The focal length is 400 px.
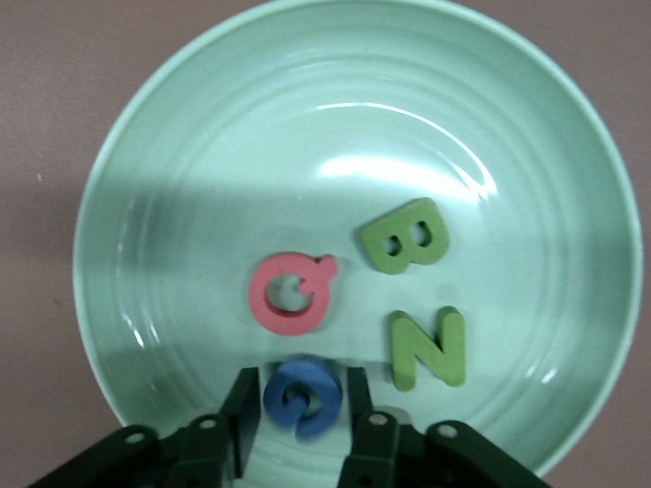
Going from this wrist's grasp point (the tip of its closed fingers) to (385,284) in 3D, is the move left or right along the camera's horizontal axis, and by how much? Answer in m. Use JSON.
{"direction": "right", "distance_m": 0.034}

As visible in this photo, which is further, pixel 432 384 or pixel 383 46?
pixel 432 384

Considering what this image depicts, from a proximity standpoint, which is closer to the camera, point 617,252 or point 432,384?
point 617,252

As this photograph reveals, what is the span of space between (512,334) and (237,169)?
0.13 m

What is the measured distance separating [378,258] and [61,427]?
0.511ft

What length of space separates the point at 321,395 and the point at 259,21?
13.2 centimetres

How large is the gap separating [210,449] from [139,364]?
63mm

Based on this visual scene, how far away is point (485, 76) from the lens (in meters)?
0.14

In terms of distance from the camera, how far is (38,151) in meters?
0.15

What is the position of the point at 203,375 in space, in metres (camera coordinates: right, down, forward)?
(-0.050, 0.053, 0.159)

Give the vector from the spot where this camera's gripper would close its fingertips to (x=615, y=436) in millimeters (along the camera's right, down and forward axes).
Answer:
(137, 24, 8)

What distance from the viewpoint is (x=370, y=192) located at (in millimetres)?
152

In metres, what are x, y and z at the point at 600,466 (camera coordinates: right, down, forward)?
(0.121, 0.098, 0.173)

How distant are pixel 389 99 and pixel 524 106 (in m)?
0.05

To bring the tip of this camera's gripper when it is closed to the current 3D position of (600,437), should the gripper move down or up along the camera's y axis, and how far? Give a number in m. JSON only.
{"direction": "down", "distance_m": 0.025}

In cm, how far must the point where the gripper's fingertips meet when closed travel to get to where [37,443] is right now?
12.0

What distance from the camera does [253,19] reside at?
0.12 metres

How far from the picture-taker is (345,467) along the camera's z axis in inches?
3.52

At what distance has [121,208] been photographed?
14.0 centimetres

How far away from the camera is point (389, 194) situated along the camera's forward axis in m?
0.15

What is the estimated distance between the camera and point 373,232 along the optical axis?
0.491 feet

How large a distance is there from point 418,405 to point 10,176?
7.44 inches

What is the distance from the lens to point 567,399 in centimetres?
14.7

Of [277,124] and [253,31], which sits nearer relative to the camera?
[253,31]

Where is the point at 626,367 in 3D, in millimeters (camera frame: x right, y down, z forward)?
(128, 52, 167)
